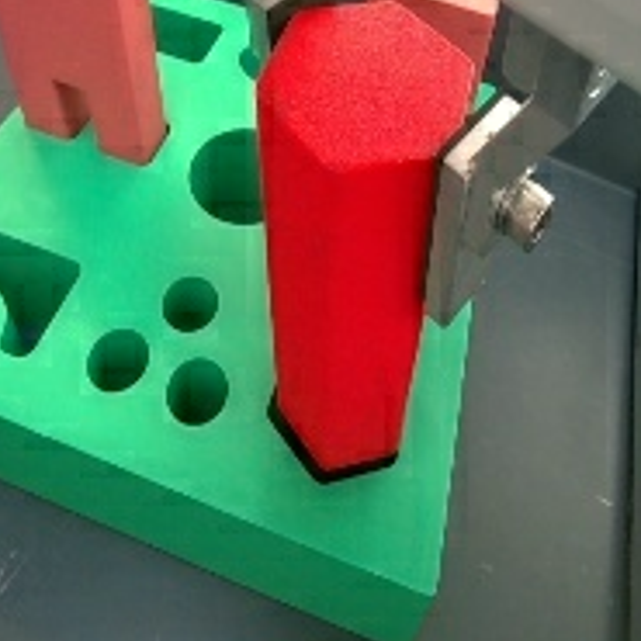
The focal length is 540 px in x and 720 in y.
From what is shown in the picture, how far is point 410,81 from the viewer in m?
0.12

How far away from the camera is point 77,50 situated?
0.23 metres

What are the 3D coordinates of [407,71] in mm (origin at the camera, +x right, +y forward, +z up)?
(20, 122, 43)

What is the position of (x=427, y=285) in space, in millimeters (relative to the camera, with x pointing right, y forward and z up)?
(26, 129, 6)

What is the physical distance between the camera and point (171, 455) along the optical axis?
0.19m

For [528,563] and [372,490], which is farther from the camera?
[528,563]

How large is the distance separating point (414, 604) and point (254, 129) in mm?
184

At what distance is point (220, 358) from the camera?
0.679ft

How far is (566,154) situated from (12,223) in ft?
1.07

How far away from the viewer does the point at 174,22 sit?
330 mm

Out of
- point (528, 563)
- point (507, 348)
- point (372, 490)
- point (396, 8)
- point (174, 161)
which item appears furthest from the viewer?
point (507, 348)

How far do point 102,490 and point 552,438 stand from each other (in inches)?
7.89

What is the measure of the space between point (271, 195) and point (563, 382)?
0.671ft

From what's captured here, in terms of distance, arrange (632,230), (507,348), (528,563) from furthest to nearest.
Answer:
1. (632,230)
2. (507,348)
3. (528,563)

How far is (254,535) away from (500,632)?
10.6 centimetres

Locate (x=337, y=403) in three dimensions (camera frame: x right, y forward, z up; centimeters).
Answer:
(0.5, 15.6, -1.8)

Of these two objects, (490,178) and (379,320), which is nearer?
(490,178)

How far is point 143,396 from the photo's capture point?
0.20 metres

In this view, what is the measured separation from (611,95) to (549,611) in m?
0.24

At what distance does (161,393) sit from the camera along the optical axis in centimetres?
19.8

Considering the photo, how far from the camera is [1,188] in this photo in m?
0.24

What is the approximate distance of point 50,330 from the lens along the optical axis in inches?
8.21

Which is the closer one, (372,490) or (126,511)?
(372,490)
